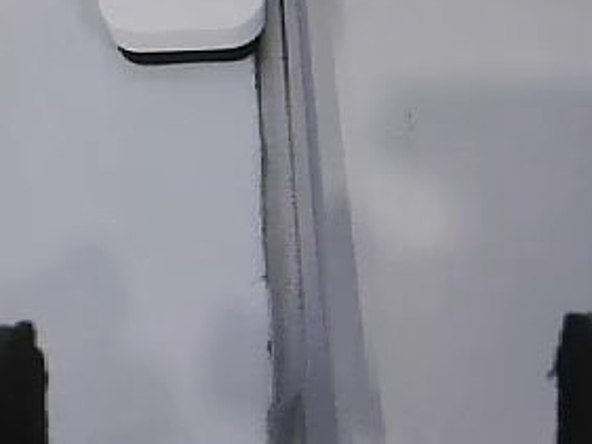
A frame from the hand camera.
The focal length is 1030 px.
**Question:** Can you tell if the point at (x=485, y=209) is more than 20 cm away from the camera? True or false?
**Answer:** true

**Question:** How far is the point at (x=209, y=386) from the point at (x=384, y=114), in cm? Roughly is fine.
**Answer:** 12 cm

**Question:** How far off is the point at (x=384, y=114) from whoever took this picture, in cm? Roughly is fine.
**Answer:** 38 cm

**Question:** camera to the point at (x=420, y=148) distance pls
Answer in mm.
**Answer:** 370 mm

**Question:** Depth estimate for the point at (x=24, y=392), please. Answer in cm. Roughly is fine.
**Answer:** 11 cm

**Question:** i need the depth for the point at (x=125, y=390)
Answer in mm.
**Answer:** 314 mm

